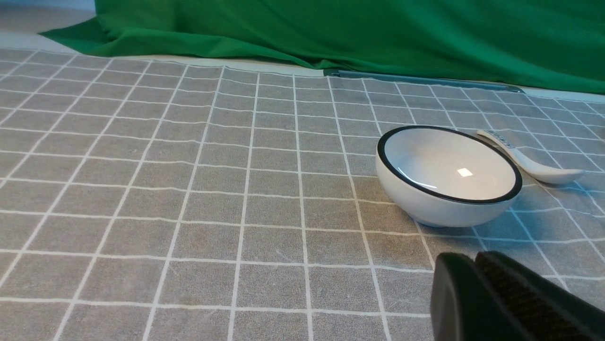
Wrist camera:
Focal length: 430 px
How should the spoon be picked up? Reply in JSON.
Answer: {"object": "spoon", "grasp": "pinch the handle", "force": "gentle", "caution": "avoid bumping the bowl beside it"}
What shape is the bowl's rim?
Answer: The bowl's rim is round.
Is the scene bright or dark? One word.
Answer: Bright
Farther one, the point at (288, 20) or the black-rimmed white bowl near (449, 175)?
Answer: point at (288, 20)
